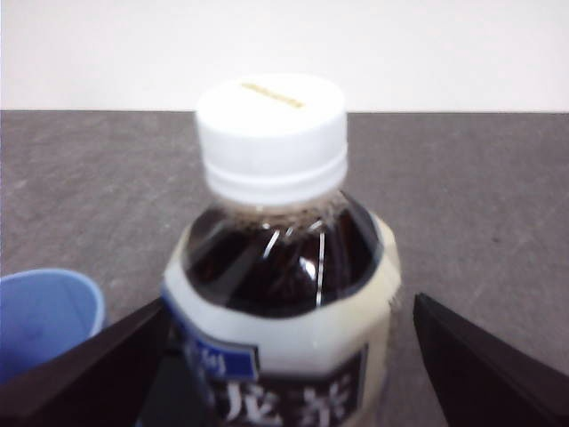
Which way, and how far, should the hand shift sideways to be centered on the bottle located at column 276, row 258 (cm)?
Answer: left by 0.4 cm
